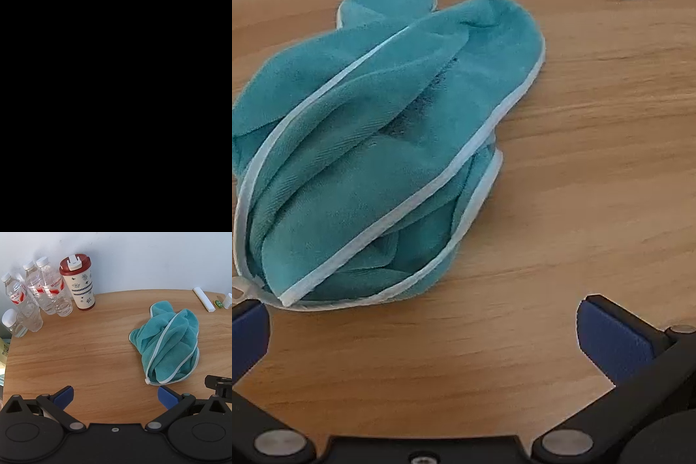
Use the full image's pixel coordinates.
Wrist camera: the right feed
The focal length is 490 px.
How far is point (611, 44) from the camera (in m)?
0.36
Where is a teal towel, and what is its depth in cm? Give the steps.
Pixel: (379, 143)
Edge pixels: (238, 97), (486, 197)
Span in the image = sqrt((486 - 238)**2 + (197 - 97)**2) = 267 px
Physical span ~ 16.6 cm
Depth = focal length * physical span / span in the image = 490 * 16.6 / 267 = 30.5 cm
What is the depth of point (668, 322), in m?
0.29
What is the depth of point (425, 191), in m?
0.27
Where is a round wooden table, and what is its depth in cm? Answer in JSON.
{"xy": [658, 143], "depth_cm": 32.9}
